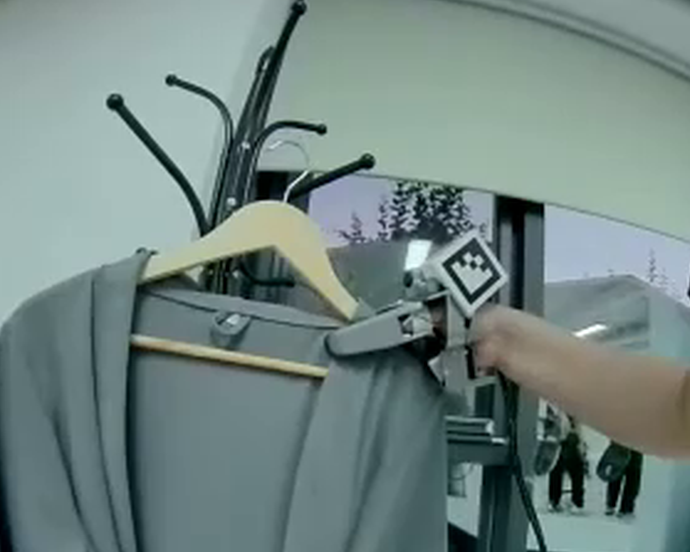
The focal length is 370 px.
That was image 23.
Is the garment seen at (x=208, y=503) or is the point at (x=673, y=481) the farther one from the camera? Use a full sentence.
Of the garment seen at (x=208, y=503) and the point at (x=673, y=481), the camera is farther from the point at (x=673, y=481).
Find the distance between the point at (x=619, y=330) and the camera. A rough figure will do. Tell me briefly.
The scene depth at the point at (x=619, y=330) is 94 cm.
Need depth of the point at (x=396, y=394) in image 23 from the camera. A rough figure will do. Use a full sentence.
Relative to the camera, the point at (x=396, y=394) in image 23 sits at a depth of 38 cm.
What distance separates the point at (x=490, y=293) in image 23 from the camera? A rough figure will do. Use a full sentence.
As far as I can tell, the point at (x=490, y=293) in image 23 is 37 cm from the camera.
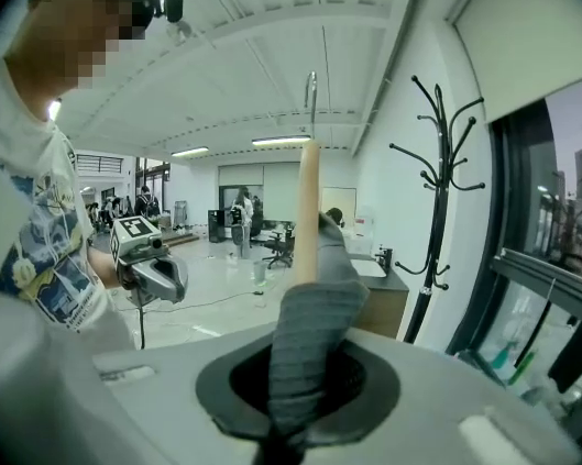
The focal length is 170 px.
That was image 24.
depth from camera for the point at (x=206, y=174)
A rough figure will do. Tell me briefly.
The point at (x=206, y=174) sits 478 cm from the camera.
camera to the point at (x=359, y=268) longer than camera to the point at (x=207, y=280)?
no
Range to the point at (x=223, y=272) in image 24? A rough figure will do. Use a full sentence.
The distance from the camera to the point at (x=223, y=272) in image 24 is 289 cm.
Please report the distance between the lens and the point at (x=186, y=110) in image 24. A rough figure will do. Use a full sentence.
As far as I can tell, the point at (x=186, y=110) in image 24 is 228 cm from the camera.
